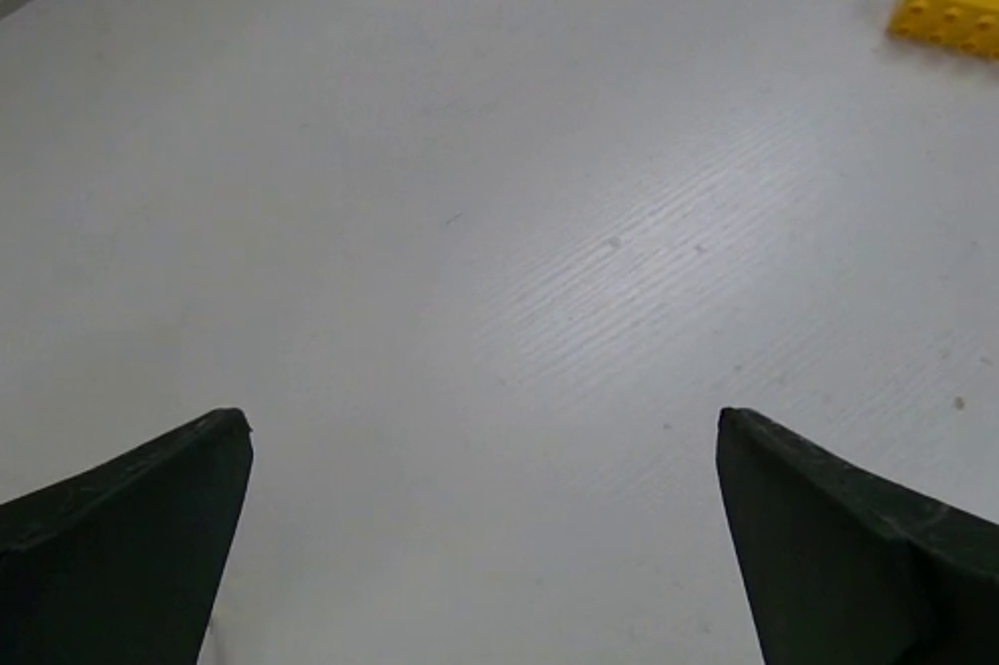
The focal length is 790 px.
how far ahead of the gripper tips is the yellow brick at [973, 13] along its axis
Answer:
11.0 inches
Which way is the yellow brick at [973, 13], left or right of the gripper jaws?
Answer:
Right
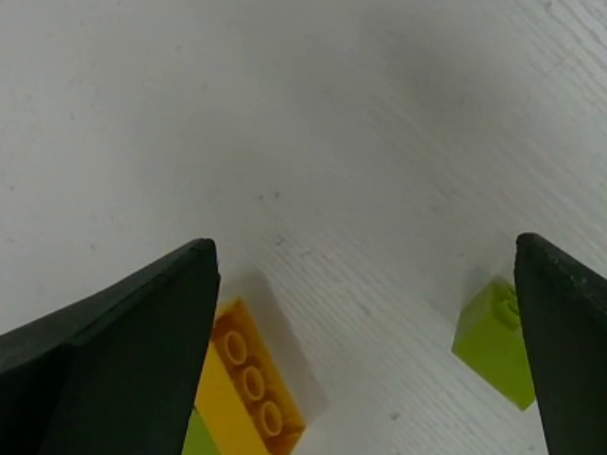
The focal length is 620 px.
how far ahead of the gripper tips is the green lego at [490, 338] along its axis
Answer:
0.3 inches
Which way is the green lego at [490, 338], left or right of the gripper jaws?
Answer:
Right
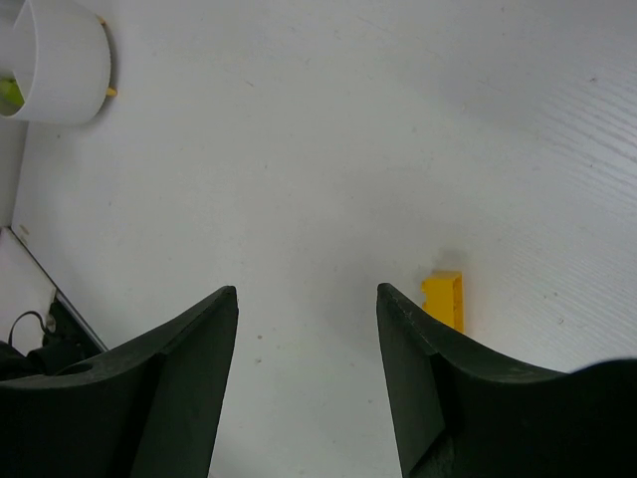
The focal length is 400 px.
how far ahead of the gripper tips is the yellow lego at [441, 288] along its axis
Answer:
2.7 inches
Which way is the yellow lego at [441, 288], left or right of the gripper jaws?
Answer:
Right
